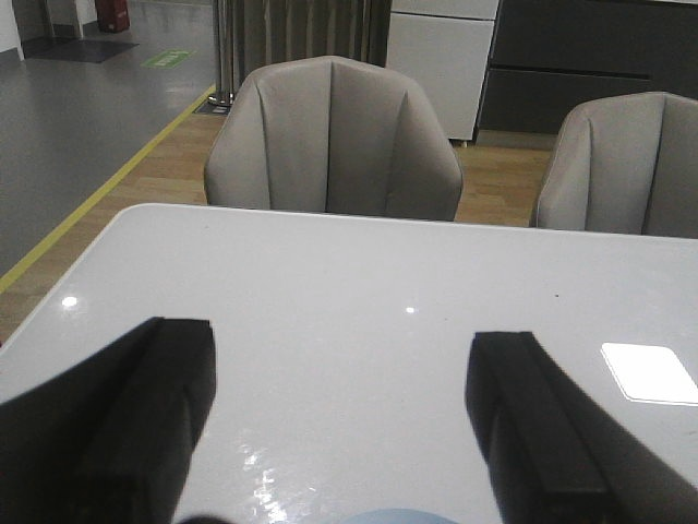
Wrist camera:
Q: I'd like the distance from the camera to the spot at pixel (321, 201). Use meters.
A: 1.121
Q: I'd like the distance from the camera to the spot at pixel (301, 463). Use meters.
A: 0.453
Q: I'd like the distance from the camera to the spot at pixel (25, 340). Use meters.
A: 0.563
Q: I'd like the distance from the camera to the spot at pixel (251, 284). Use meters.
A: 0.672
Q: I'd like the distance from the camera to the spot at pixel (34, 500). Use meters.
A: 0.062
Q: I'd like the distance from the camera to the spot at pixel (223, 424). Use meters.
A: 0.484
